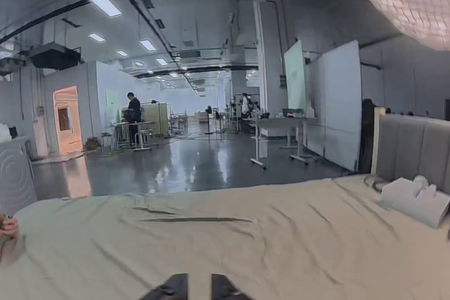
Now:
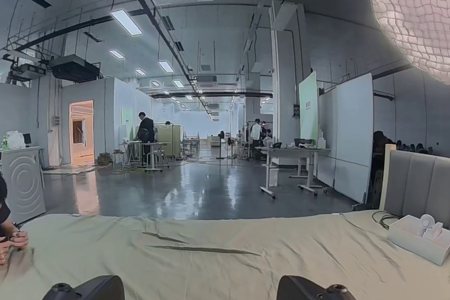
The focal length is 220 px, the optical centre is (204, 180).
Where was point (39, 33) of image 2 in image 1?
[16, 25]
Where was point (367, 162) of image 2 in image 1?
[356, 130]
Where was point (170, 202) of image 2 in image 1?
[162, 179]
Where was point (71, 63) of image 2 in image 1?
[51, 51]
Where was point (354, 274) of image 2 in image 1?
[349, 237]
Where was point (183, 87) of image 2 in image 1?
[167, 64]
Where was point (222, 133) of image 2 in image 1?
[210, 109]
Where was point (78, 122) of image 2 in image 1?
[63, 109]
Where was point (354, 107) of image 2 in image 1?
[341, 75]
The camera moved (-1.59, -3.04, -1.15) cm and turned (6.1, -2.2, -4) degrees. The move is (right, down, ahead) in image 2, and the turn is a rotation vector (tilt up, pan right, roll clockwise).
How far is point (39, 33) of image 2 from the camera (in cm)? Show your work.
Same point in image 1: (16, 25)
Lens distortion: too large to triangulate
Estimated depth ≈ 402.8 cm
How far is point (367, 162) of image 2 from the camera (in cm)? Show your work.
Same point in image 1: (356, 130)
Lens distortion: too large to triangulate
Estimated depth ≈ 236.4 cm
